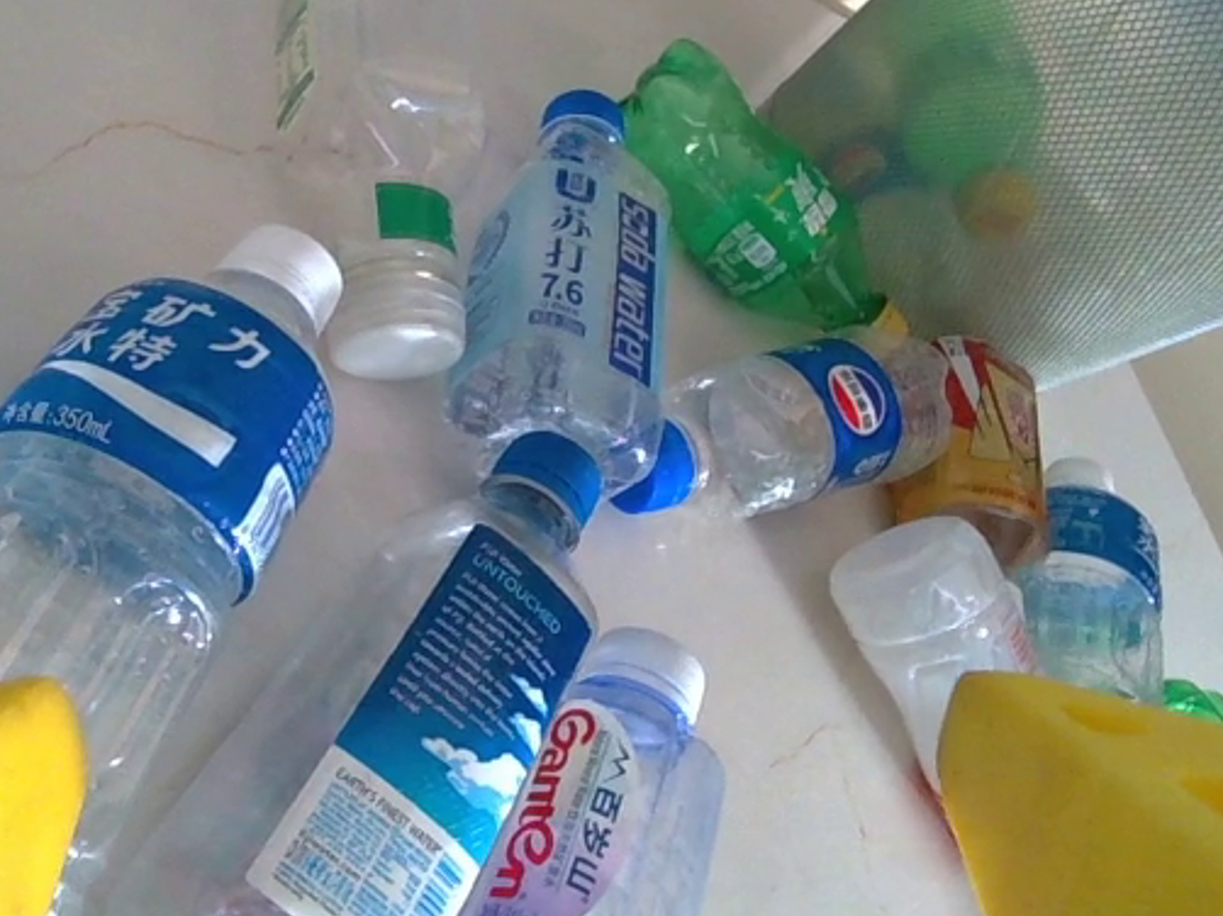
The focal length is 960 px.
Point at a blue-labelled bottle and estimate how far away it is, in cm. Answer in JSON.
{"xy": [342, 819], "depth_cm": 17.5}
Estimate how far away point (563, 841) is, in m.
0.200
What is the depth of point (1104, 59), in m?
0.351
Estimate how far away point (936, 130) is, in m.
0.404
